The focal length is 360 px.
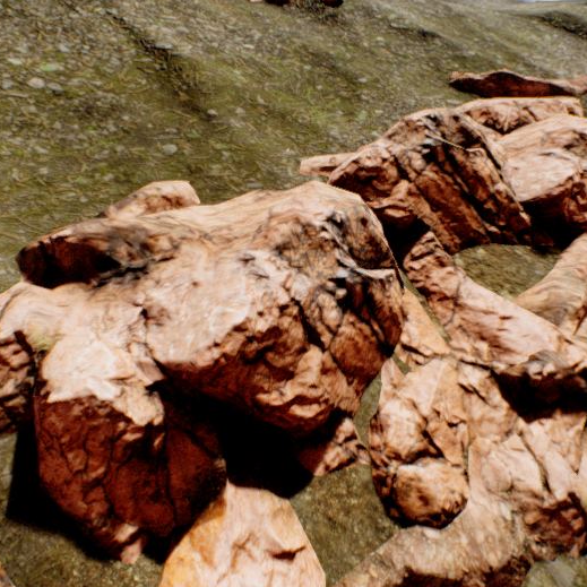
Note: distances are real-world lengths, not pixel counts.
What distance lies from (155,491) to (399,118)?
40.3m

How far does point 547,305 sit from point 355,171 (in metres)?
16.2

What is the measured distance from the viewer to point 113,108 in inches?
1267

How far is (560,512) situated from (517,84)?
50.5 meters

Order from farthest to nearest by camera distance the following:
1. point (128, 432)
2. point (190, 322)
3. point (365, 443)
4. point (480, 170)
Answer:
point (480, 170) > point (365, 443) > point (190, 322) > point (128, 432)

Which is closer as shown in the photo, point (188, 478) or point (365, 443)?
point (188, 478)

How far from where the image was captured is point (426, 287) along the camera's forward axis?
24962 millimetres

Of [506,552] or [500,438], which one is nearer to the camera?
[506,552]

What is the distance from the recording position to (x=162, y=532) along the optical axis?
52.4ft

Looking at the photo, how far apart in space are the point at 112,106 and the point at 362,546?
37.1 metres

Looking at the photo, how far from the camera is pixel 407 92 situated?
42.6m

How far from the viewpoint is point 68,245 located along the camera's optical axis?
2058cm

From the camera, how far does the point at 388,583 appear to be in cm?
1524

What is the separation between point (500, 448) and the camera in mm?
18611

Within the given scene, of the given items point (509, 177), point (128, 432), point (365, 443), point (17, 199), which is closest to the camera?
point (128, 432)

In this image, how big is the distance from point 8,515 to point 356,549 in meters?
14.2

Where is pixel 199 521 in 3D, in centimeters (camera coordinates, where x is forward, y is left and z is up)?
(1599, 383, -940)

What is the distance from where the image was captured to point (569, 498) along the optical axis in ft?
54.8

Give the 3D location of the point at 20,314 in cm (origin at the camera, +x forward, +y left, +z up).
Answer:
(1781, 1258, -91)

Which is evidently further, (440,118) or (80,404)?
(440,118)

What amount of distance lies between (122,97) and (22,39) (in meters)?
11.4

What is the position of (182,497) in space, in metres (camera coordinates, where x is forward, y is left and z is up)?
(15.91, 4.52, -8.34)

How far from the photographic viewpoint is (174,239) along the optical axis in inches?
862
